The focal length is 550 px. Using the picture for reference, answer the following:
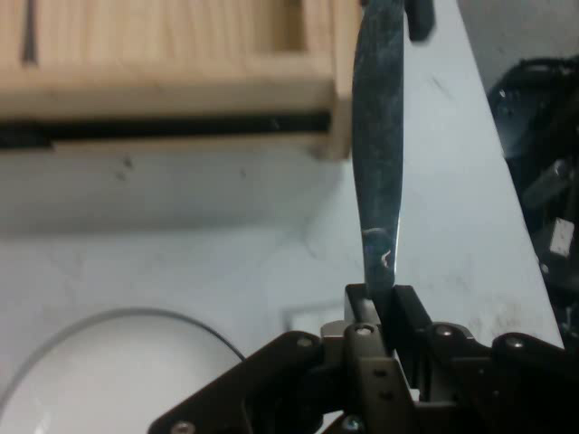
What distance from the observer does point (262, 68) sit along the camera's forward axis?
0.273 metres

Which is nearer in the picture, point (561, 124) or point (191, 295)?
point (191, 295)

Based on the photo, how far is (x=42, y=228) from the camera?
0.375 metres

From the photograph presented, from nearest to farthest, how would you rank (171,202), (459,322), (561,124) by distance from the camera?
(459,322) → (171,202) → (561,124)

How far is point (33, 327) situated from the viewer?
356 mm

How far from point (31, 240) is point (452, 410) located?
13.31 inches

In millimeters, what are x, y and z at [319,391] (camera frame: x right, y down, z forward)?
(7, 42, 131)

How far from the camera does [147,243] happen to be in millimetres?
370

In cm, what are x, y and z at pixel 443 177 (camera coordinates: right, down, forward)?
(10.5, -2.7, 37.7)

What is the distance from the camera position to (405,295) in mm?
166

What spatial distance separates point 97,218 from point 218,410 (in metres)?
0.298

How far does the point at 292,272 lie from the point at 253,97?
0.125 meters

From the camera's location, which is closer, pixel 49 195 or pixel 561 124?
pixel 49 195

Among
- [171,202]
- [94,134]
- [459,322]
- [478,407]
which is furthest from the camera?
[171,202]

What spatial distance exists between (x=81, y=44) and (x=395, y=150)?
1.083 ft

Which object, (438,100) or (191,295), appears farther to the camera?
(438,100)

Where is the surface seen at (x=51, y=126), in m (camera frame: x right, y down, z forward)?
(-0.134, -0.051, 0.310)

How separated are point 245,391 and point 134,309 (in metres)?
0.261

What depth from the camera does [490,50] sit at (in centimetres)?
114.3

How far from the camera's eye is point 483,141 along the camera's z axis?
1.259 ft

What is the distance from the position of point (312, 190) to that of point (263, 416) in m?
0.267

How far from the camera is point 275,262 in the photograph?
0.363 m

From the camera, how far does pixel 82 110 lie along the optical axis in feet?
0.970
